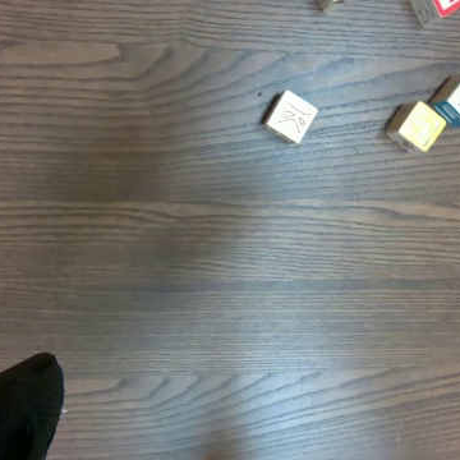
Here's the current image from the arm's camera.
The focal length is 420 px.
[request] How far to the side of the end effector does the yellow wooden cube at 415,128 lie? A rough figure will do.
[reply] Right 11 cm.
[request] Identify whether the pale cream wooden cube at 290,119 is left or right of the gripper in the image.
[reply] Right.
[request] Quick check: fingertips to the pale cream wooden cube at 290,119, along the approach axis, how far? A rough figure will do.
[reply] 25 cm.
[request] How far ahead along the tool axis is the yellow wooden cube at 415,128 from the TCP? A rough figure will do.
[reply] 26 cm.
